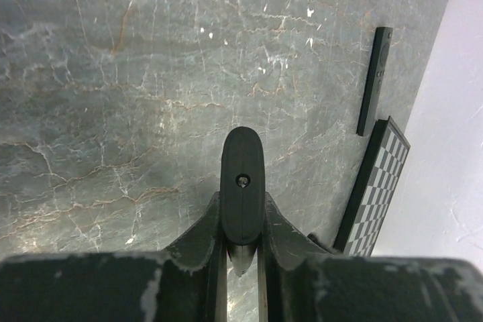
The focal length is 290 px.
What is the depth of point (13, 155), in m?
0.115
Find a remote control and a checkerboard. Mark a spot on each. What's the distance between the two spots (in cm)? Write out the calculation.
Remote control: at (384, 31), depth: about 37.2 cm
Checkerboard: at (388, 147), depth: about 53.4 cm
Offset in the image plane: about 16.4 cm
Depth offset = 53.4 - 37.2 = 16.2 cm
Total distance = sqrt(offset in the image plane^2 + depth offset^2) = sqrt(16.4^2 + 16.2^2) = 23.1 cm
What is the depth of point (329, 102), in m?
0.331
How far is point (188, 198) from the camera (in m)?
0.199
